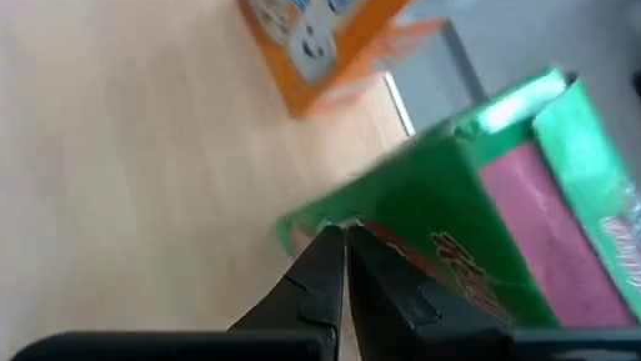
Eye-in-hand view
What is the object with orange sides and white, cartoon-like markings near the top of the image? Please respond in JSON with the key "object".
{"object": "box"}
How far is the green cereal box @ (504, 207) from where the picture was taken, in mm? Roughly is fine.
74
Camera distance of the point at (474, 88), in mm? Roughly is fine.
1495
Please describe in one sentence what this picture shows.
A black gripper is positioned beside a green box on a light wooden surface, with part of an orange box visible near the top of the image.
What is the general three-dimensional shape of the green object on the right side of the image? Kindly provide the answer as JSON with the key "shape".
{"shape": "rectangular cuboid"}
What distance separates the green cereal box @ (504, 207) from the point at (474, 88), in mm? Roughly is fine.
1556
